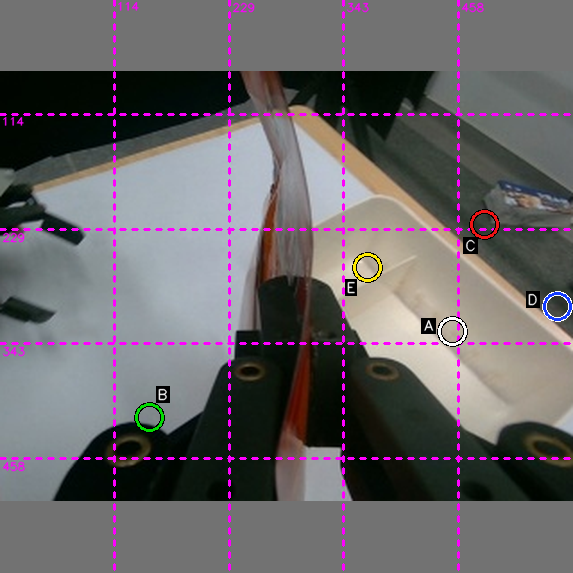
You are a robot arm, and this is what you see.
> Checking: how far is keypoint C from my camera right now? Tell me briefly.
That's 149.2 centimeters.
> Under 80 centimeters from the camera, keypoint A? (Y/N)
Y
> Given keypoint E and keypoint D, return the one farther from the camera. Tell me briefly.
Keypoint D is the more distant one.
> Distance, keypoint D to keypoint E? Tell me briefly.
About 115.2 centimeters apart.
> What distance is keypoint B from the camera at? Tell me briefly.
33.9 centimeters.
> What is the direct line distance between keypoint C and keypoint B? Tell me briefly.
It's about 147.4 centimeters.
